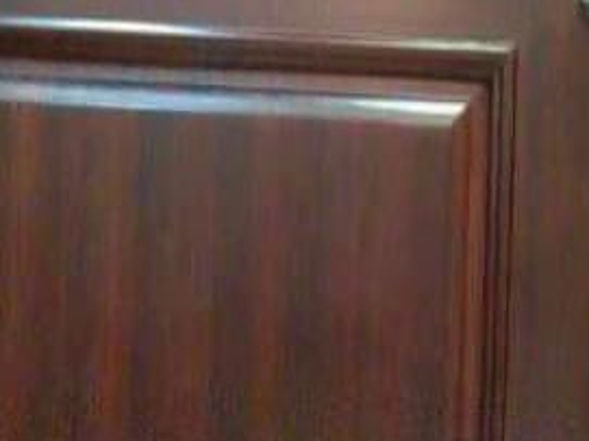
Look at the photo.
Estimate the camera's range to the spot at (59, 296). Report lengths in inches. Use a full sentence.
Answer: From the lens, the spot at (59, 296) is about 22.0 inches away.
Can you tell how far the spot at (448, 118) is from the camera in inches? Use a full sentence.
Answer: The depth of the spot at (448, 118) is 21.1 inches.
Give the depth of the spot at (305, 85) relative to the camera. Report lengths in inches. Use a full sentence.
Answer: The camera is separated from the spot at (305, 85) by 21.5 inches.
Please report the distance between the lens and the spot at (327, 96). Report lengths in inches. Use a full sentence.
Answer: In camera coordinates, the spot at (327, 96) has a depth of 21.4 inches.
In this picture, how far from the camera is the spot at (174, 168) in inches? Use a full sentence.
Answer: The camera is separated from the spot at (174, 168) by 21.8 inches.
